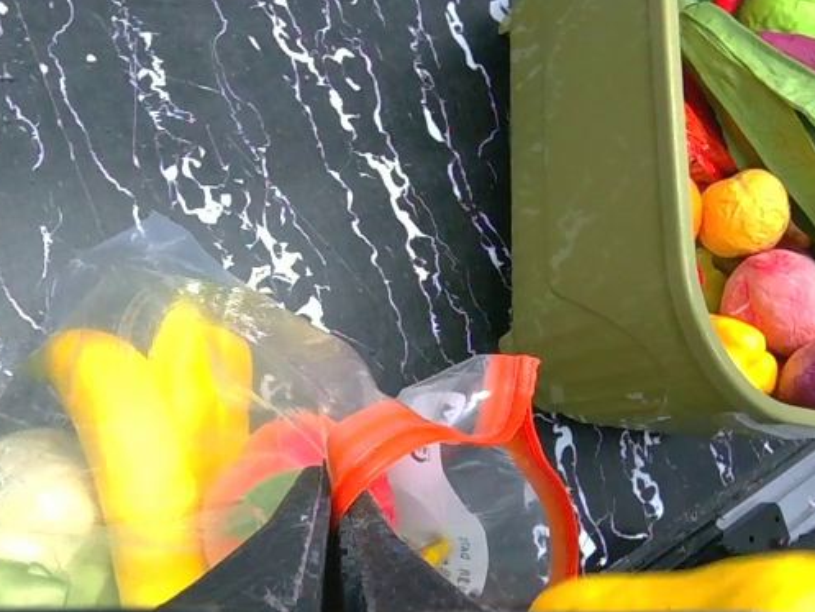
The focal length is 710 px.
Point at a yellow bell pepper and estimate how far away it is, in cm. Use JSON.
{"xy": [745, 340], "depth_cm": 44.2}
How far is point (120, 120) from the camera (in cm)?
38.9
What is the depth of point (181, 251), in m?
0.393
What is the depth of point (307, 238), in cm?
43.3
